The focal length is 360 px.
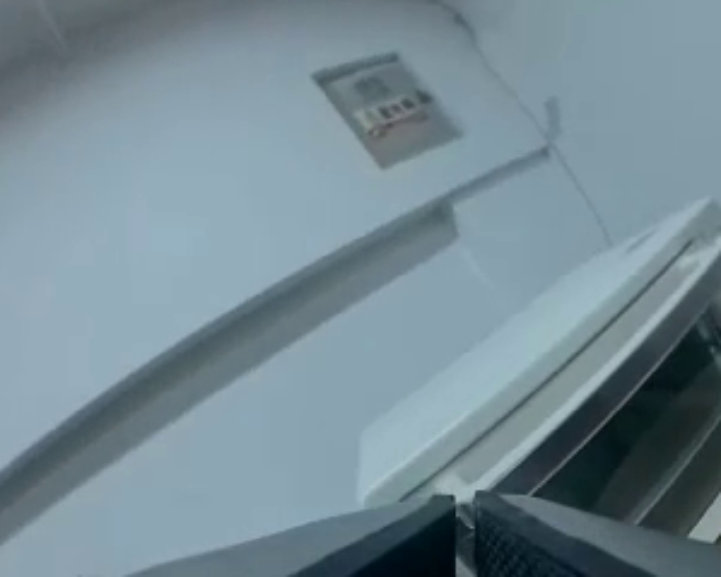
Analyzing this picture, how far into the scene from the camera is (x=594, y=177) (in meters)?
1.408

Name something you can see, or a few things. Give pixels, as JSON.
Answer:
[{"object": "oven", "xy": [635, 385]}]

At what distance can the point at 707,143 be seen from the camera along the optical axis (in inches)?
36.20

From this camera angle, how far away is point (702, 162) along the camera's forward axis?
0.961 meters

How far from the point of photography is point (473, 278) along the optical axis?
4.714 ft

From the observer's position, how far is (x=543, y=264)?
54.47 inches

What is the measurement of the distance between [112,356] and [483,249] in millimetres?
1352

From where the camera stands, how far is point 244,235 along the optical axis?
4.047 feet

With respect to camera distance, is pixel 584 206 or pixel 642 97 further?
pixel 584 206

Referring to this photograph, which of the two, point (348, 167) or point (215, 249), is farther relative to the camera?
point (348, 167)

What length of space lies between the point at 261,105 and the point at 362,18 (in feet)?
2.518

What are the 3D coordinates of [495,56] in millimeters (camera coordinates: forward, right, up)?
(1581, 618, 1179)

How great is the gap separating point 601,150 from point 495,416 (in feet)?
5.331

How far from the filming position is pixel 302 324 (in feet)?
4.254

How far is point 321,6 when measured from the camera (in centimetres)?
163.6

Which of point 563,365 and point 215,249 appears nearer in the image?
point 563,365

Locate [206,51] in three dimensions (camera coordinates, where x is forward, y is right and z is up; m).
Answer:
(1.456, -0.705, 1.014)

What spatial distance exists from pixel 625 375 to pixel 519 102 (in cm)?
181.5
